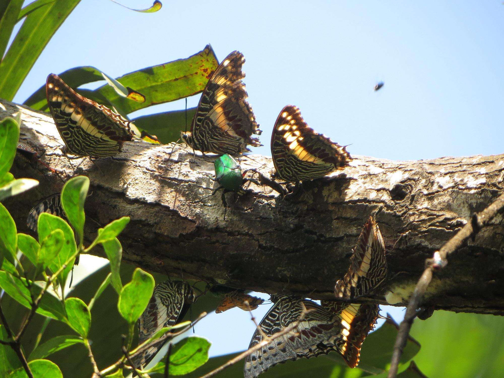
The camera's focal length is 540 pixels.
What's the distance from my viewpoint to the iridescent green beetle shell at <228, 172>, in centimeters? 30.0 centimeters
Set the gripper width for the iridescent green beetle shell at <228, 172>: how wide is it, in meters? 0.016 meters
